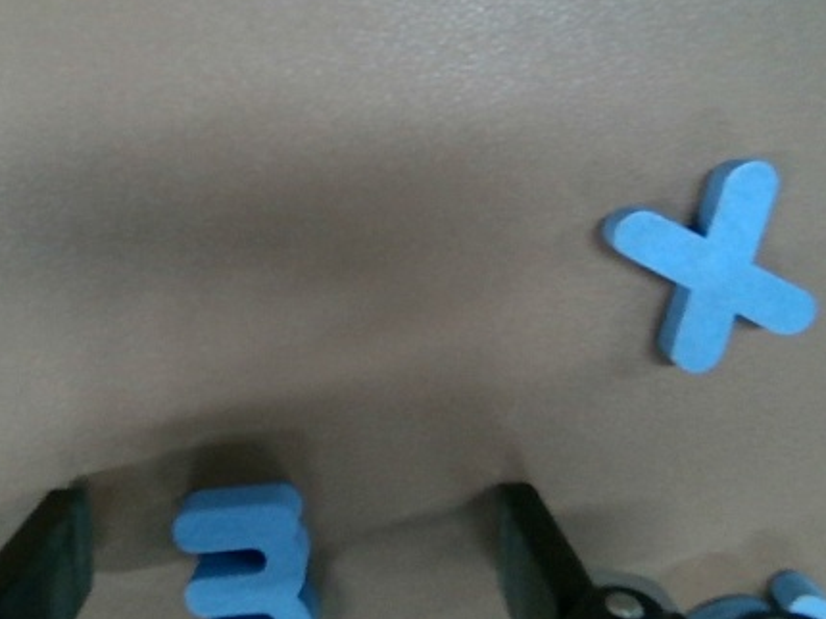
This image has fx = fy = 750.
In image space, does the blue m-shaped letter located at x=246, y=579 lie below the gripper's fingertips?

yes

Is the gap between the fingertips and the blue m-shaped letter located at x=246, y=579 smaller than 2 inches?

yes

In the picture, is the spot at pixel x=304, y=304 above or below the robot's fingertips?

above

